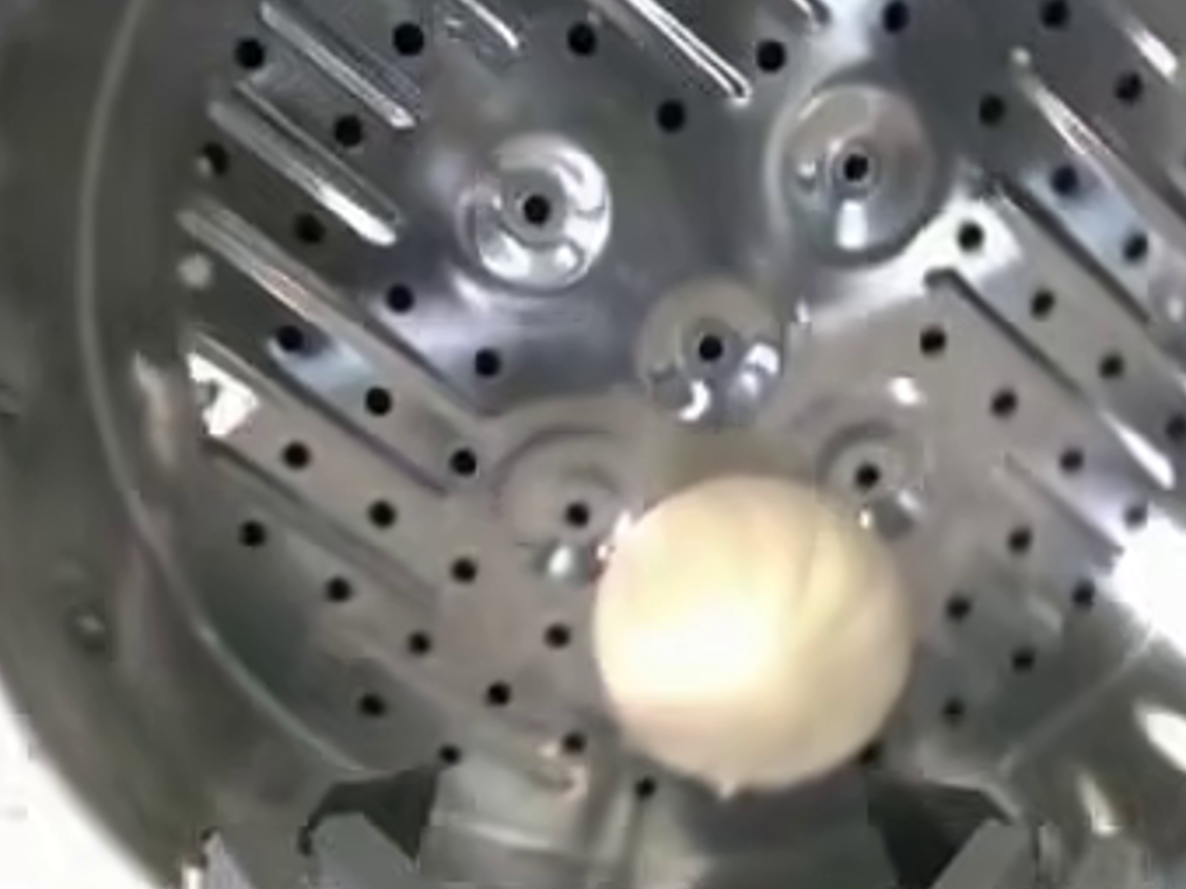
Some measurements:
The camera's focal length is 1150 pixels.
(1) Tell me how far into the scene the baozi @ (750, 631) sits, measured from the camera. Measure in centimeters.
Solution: It's roughly 24.9 cm from the lens.
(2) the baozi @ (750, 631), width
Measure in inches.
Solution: Best guess: 2.9 in.
